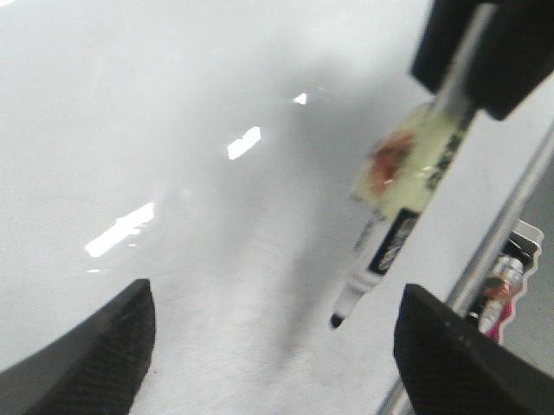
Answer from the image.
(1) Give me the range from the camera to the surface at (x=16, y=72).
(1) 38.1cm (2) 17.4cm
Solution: (2)
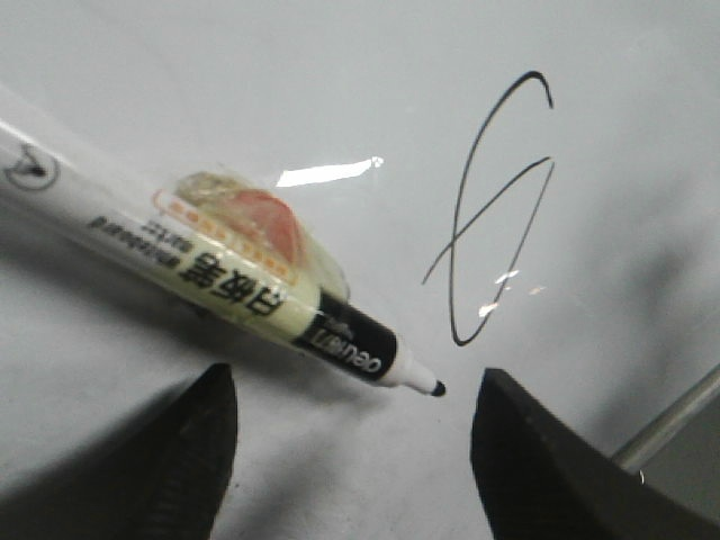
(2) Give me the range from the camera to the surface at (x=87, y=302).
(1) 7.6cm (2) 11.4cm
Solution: (2)
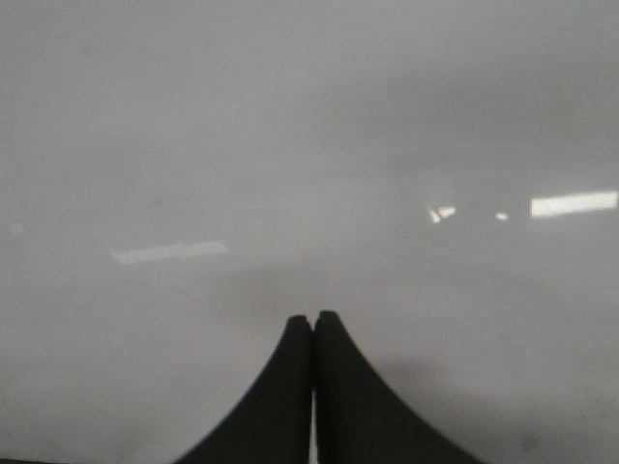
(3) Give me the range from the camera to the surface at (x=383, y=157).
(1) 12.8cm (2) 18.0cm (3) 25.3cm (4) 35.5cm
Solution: (2)
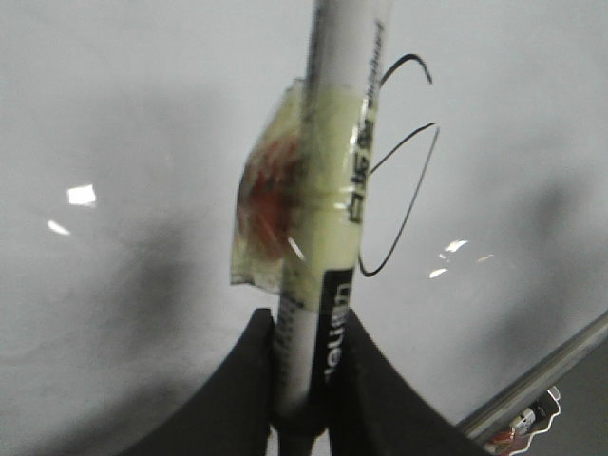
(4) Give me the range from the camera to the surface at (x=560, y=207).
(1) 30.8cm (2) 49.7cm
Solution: (1)
